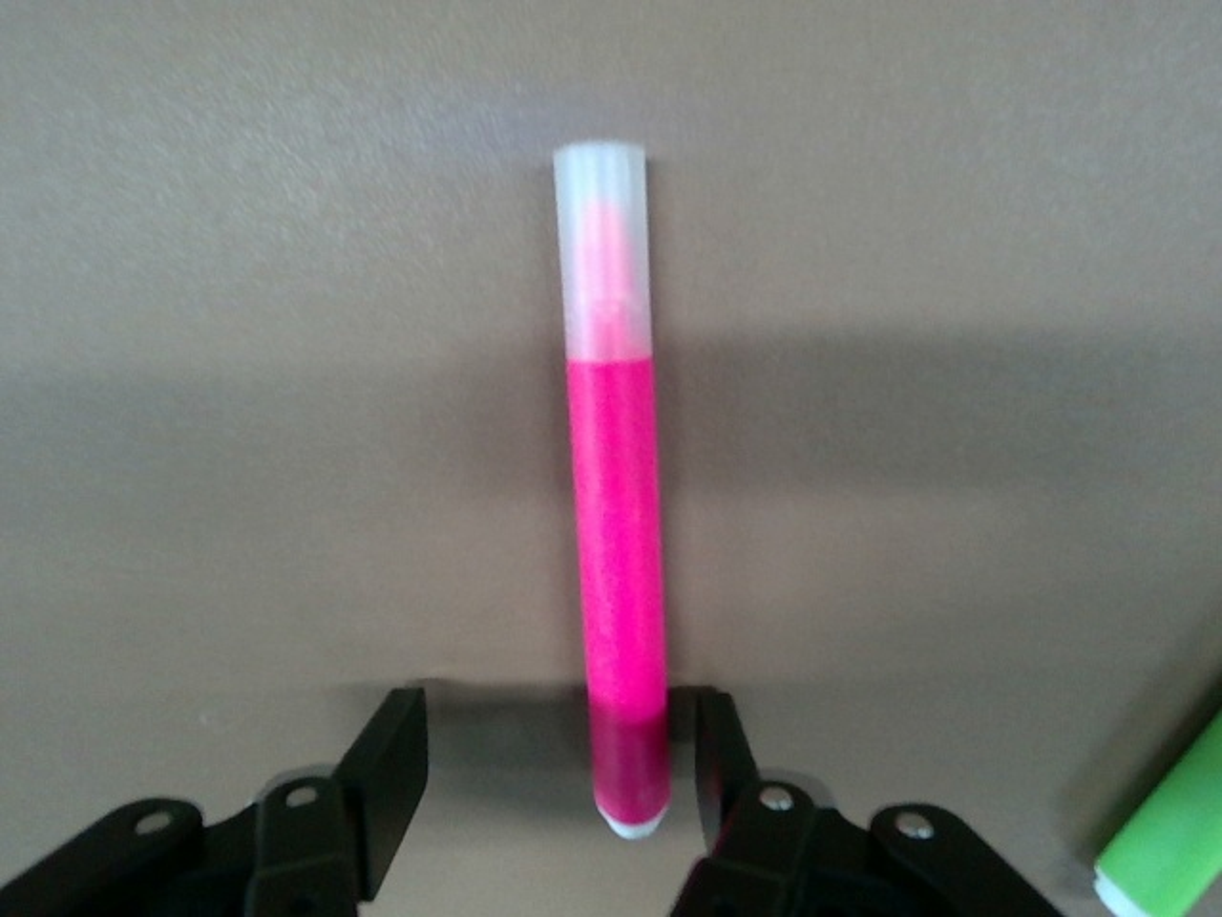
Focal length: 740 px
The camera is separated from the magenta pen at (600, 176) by 0.119 m.
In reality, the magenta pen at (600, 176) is 0.015 m wide.
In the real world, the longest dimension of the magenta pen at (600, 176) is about 0.132 m.
